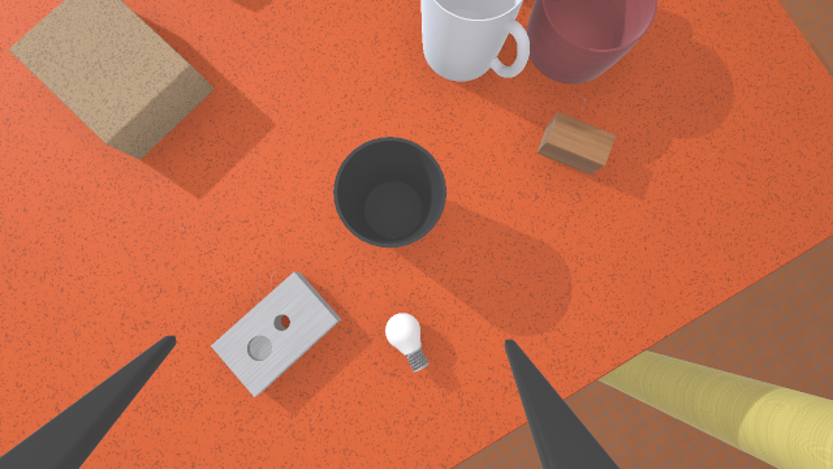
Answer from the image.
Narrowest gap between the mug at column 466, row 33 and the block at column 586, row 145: 52 millimeters
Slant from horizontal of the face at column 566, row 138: 0 degrees
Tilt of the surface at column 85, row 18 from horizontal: 0 degrees
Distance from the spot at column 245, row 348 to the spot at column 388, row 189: 194 millimeters
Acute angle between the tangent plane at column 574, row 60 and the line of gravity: 2 degrees
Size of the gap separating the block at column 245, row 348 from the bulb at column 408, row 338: 43 millimeters
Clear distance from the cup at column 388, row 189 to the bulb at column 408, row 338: 64 millimeters
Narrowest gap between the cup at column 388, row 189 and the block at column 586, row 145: 116 millimeters
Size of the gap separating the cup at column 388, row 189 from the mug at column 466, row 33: 97 millimeters
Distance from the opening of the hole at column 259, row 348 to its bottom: 6 millimeters
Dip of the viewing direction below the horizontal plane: 83 degrees
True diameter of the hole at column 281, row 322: 15 millimeters
